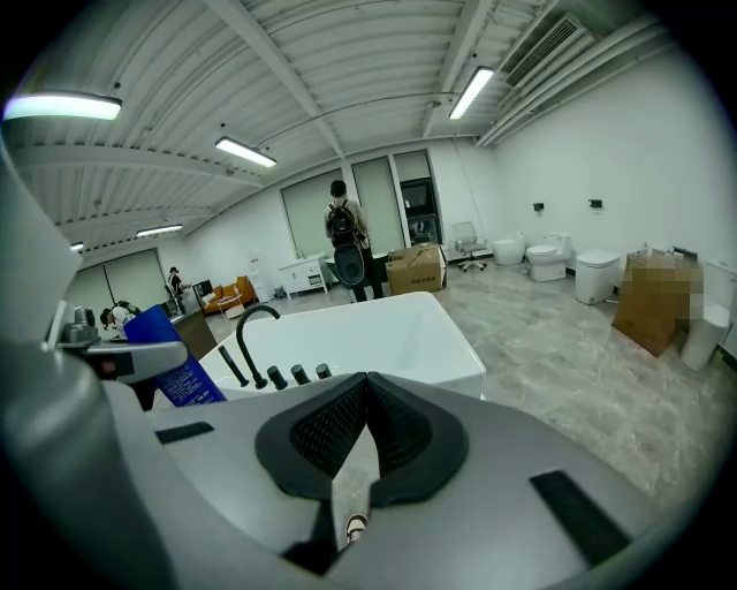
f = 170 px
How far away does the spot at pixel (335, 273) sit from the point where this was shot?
3.38 m
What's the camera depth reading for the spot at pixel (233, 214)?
3.78 m
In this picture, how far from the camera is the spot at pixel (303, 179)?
3.47 m
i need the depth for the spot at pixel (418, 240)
3.83 m
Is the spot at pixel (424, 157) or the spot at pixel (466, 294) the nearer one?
the spot at pixel (466, 294)
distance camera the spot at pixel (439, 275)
2.35 m
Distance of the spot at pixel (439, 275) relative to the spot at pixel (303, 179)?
3.66 m
